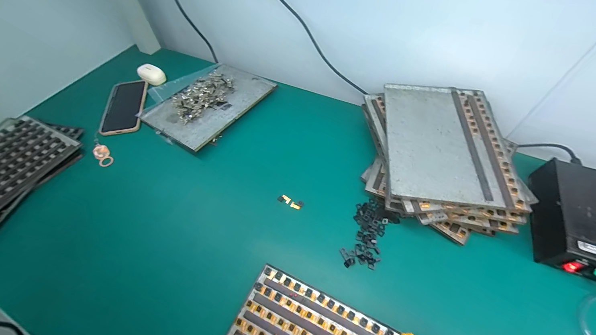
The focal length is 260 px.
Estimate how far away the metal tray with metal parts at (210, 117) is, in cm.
57.4
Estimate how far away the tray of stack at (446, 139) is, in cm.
42.6
